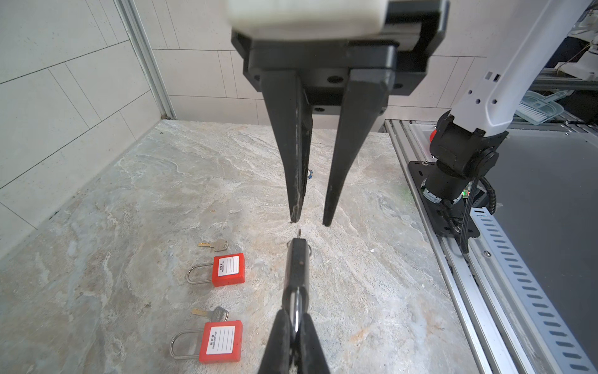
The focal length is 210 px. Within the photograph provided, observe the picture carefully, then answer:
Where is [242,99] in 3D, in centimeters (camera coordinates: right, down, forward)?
(-18.9, -26.5, 69.4)

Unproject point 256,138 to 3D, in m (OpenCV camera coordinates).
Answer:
(-0.125, -0.128, 0.606)

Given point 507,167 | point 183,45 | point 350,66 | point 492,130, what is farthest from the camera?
point 183,45

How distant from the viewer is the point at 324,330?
10.76 inches

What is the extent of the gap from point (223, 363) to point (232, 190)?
292 mm

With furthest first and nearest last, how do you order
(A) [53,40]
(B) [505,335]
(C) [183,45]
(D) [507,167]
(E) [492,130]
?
(C) [183,45], (D) [507,167], (A) [53,40], (E) [492,130], (B) [505,335]

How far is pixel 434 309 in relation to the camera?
0.299 meters

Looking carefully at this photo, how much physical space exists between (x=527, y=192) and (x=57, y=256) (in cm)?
90.7

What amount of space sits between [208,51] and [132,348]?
0.667 metres

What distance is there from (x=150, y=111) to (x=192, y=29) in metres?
0.264

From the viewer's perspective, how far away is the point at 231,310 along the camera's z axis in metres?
0.285

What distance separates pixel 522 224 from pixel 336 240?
0.348m

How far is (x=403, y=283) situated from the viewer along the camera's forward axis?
12.78 inches

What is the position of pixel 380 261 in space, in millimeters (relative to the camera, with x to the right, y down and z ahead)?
(133, 116, 348)

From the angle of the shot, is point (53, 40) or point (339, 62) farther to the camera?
point (53, 40)

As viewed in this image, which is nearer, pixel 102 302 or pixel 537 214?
pixel 102 302

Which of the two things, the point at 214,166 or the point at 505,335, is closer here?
the point at 505,335

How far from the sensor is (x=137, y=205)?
1.367 ft

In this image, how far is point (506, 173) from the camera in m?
0.514

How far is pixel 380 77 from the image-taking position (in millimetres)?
97

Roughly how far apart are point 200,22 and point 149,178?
16.16 inches

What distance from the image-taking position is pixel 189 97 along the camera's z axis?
700 mm

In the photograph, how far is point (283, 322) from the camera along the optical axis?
80 millimetres
